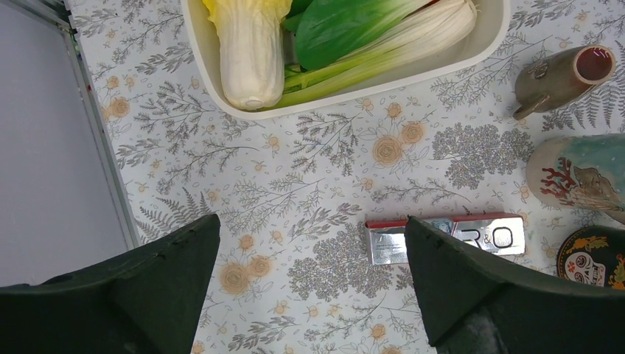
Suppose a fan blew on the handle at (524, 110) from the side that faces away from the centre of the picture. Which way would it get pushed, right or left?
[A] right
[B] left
B
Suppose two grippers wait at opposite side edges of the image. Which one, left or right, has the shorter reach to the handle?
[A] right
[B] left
A
